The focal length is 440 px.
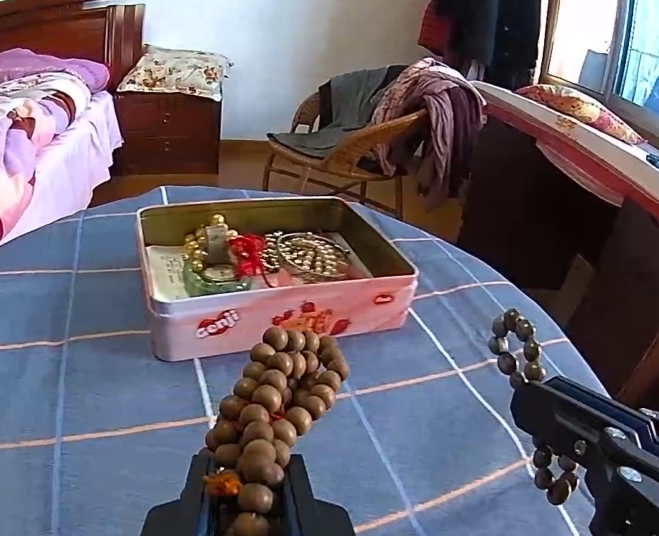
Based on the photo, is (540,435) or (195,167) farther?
(195,167)

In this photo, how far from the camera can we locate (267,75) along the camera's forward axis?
2374 millimetres

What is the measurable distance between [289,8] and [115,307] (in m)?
2.420

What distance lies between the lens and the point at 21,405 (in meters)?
0.209

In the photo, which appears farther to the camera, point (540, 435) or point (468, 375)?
point (468, 375)

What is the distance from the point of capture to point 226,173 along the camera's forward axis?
225.2cm

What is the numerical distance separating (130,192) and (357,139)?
1.216 meters

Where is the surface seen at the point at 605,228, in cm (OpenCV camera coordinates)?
(113.7, -21.5, 155.7)

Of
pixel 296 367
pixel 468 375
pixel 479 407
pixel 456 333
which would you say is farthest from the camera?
pixel 456 333

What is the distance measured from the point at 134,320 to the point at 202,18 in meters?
2.348

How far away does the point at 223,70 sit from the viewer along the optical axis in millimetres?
2101

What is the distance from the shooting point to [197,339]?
26.8cm

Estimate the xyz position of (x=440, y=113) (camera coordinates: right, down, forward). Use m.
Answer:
(0.319, -0.436, 1.161)

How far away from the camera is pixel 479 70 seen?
202.1cm

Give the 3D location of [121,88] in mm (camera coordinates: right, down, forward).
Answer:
(-942, -922, 1858)

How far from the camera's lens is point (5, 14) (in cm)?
159.3

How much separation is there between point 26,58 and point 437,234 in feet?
6.845

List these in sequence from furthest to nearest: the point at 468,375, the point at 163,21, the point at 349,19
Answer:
the point at 349,19
the point at 163,21
the point at 468,375

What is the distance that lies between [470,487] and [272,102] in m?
2.527

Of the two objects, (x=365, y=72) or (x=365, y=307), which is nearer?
(x=365, y=307)

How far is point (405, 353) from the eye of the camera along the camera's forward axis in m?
0.320

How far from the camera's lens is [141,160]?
2064 millimetres

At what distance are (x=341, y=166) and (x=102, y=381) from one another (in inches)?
44.89
